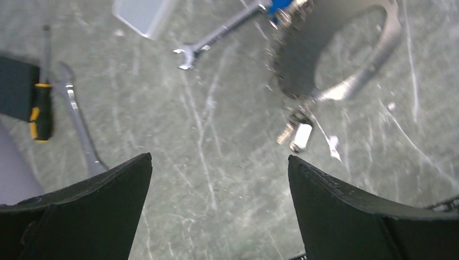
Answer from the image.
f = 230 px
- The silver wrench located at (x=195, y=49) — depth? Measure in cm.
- 33.4 centimeters.
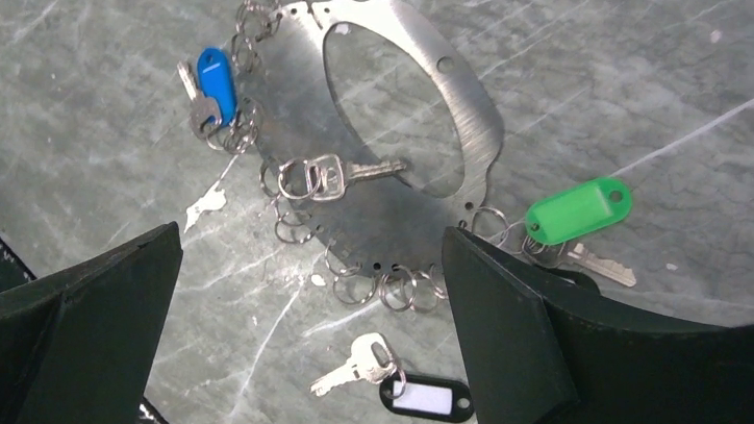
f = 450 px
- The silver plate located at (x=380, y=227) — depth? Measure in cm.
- 24.1 centimeters.
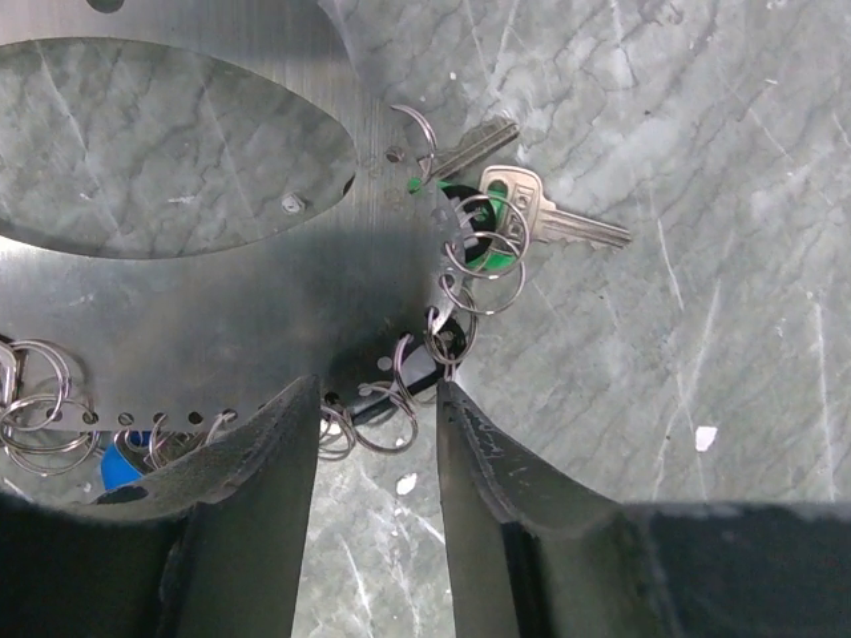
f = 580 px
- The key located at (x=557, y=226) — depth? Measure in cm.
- 17.2 centimeters.
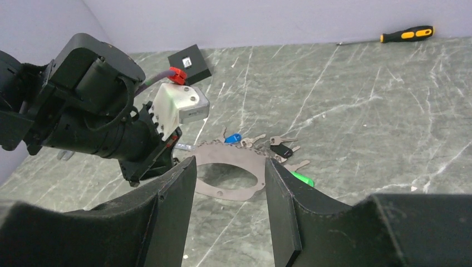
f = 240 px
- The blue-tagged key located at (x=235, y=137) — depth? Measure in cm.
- 49.6 centimeters.
